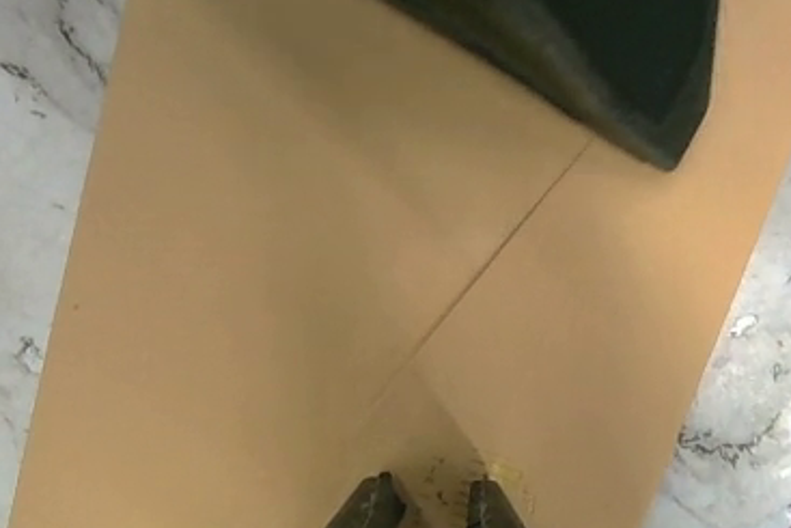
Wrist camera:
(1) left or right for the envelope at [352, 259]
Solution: left
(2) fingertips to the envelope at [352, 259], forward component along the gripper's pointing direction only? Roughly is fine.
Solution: around 3 centimeters
